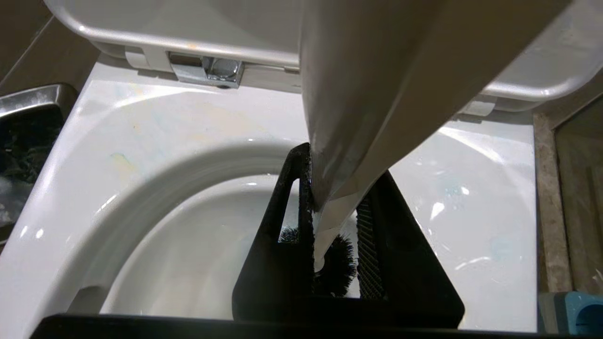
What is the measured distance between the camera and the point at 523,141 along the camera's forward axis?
249mm

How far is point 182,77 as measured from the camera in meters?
0.27

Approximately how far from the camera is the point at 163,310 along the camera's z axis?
1.005 feet

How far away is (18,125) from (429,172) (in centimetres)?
56.3

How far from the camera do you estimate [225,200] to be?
12.45 inches

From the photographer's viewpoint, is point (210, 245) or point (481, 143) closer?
point (481, 143)

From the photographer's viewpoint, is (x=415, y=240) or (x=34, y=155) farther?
(x=34, y=155)

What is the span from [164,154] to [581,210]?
0.79 meters

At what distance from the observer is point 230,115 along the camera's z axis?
26.4 cm

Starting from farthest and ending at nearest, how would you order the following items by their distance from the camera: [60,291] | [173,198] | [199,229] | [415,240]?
[199,229] → [173,198] → [60,291] → [415,240]

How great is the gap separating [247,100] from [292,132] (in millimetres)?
52

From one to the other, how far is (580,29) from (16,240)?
405 millimetres

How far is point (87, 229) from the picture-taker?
0.23 m

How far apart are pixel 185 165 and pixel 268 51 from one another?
4.57 inches

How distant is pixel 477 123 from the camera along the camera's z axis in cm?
25.6

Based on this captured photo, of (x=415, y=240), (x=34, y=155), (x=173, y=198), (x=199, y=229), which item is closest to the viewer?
(x=415, y=240)

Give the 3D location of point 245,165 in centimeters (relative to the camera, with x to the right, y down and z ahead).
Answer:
(-5.4, -0.4, 28.6)

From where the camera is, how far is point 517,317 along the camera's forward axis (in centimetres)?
20.3

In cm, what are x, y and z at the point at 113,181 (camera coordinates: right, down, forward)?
(-15.2, 1.0, 24.1)

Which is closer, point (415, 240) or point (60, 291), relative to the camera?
point (415, 240)

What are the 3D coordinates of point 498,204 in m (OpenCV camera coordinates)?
(0.150, 0.027, 0.232)

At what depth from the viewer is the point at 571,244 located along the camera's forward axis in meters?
0.57

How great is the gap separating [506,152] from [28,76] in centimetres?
70.0
